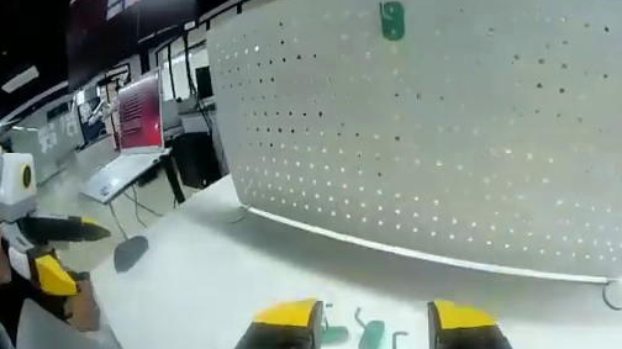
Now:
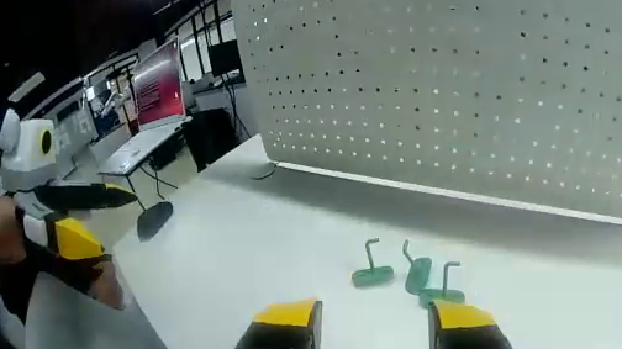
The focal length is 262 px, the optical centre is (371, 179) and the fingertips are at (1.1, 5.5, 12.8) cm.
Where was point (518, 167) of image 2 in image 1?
[481, 230]
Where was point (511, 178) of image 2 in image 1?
[473, 240]
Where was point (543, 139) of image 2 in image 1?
[507, 203]
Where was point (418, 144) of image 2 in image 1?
[383, 204]
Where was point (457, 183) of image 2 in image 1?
[418, 243]
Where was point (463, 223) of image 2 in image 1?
[421, 286]
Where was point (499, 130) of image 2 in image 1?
[461, 194]
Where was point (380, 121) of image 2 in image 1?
[346, 178]
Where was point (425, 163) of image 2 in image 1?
[388, 222]
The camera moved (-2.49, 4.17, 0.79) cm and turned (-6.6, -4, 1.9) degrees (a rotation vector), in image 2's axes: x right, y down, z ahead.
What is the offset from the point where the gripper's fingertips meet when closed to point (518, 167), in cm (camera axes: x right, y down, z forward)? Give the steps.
In image 1: (481, 230)
Lens distortion: too large to triangulate
Estimated depth ≈ 29.7 cm
Right of the camera ≈ 18.9 cm
Down from the camera ≈ -1.6 cm
Offset = (right, down, depth) - fingertips = (18.9, -1.6, 29.7) - (1.1, 5.5, 12.8) = (17.8, -7.1, 16.9) cm
Is that point where the fingertips would close? no
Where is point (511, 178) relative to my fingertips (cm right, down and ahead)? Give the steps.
In image 1: (473, 240)
Lens distortion: too large to triangulate
Estimated depth ≈ 31.0 cm
Right of the camera ≈ 18.5 cm
Down from the camera ≈ -0.2 cm
Offset = (right, down, depth) - fingertips = (18.5, -0.2, 31.0) - (1.1, 5.5, 12.8) = (17.4, -5.7, 18.2) cm
Is that point where the fingertips would close? no
